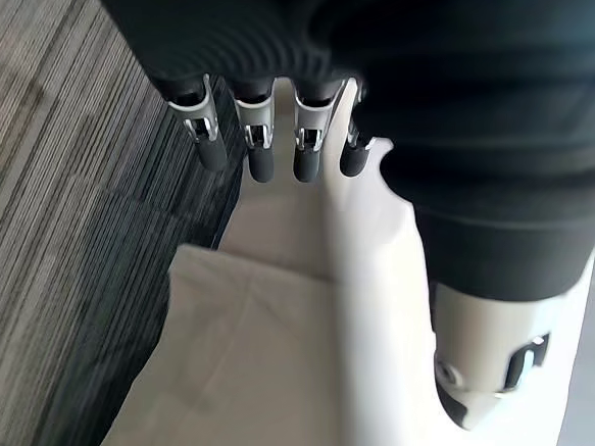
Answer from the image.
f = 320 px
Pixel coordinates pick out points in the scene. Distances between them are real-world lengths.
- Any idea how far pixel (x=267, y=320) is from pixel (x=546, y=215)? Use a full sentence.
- The estimated distance from pixel (x=546, y=215) to pixel (x=267, y=320) is 29.6 cm.
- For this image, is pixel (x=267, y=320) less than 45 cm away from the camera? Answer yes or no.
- Yes.
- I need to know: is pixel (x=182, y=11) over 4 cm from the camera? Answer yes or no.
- Yes.
